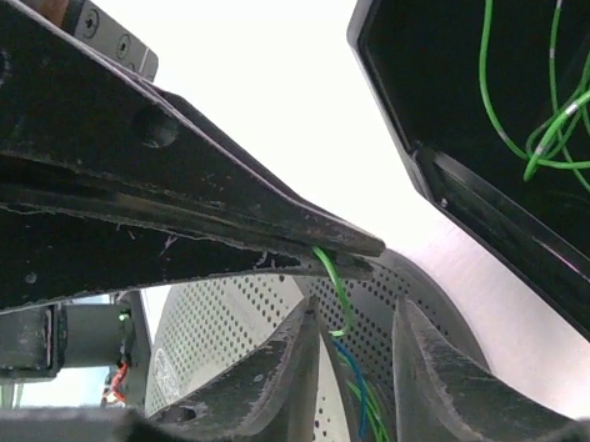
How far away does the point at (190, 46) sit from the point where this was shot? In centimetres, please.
49.4 centimetres
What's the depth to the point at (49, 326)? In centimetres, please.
50.8 centimetres
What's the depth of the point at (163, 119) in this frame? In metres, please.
0.104 metres
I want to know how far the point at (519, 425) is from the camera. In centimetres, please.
6.3 centimetres
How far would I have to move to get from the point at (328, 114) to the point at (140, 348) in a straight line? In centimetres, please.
33.1 centimetres
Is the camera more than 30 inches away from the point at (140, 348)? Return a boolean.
False
